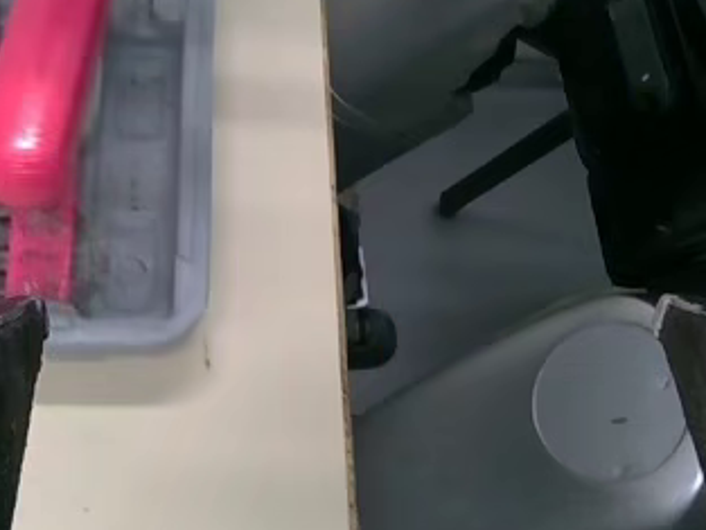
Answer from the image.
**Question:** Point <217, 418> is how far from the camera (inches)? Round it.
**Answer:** 9in

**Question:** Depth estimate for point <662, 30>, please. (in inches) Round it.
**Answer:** 13in

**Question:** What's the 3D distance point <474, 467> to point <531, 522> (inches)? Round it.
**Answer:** 1in

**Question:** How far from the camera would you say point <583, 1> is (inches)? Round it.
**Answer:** 15in

